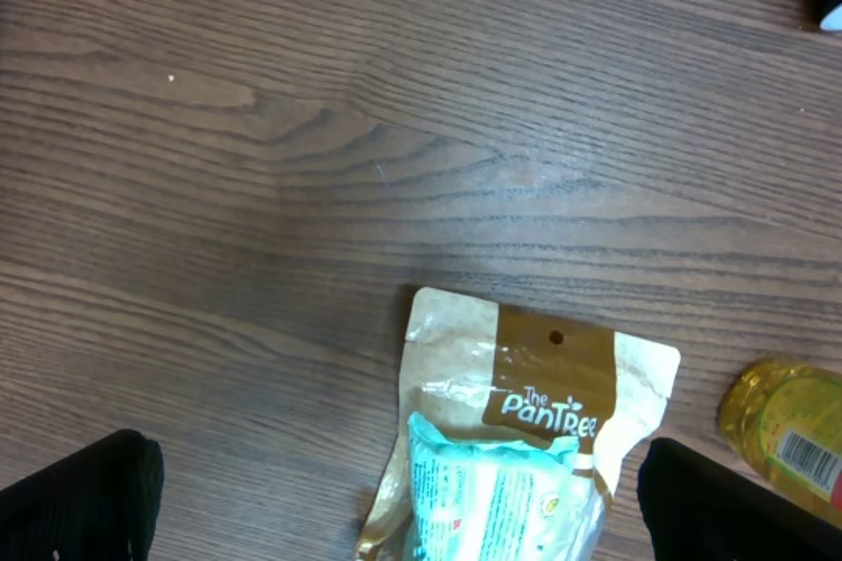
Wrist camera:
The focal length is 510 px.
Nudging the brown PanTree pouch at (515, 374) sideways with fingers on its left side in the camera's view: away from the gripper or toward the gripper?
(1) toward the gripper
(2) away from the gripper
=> 2
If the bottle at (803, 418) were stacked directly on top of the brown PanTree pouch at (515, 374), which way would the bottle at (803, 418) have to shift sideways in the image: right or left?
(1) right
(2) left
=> 2
